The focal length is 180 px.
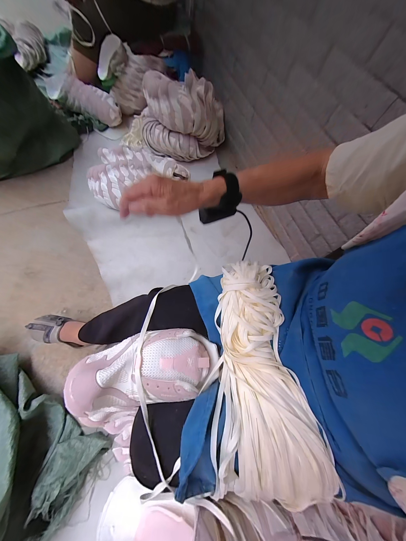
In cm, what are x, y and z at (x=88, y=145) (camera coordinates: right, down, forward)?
(-69.0, -75.0, 109.4)

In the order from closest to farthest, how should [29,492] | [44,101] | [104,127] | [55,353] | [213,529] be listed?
[213,529] < [29,492] < [55,353] < [44,101] < [104,127]

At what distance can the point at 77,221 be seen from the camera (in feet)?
2.696

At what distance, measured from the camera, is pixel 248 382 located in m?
0.297

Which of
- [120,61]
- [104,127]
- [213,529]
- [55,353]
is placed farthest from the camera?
[104,127]

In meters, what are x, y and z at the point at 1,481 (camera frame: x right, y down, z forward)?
(-0.470, 0.492, 0.424)

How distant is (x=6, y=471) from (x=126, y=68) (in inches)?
67.25

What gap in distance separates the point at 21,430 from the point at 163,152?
4.137 ft

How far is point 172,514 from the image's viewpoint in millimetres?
310

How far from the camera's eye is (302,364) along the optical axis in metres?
0.289

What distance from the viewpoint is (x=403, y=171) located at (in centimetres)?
19.9

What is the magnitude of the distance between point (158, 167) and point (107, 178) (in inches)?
8.87

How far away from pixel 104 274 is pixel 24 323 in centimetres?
32.0

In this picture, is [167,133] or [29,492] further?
[167,133]

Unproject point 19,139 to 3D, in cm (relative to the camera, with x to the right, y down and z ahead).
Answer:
(-83.7, -59.7, 82.9)

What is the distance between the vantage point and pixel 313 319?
0.900ft

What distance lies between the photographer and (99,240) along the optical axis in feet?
2.650

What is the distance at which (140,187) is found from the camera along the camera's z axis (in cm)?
25.6

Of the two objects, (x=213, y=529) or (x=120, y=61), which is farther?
(x=120, y=61)

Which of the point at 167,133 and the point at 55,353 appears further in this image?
the point at 167,133

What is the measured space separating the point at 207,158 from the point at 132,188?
3.225 feet

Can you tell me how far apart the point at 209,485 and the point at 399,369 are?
11.12 inches

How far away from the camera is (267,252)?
0.823 meters
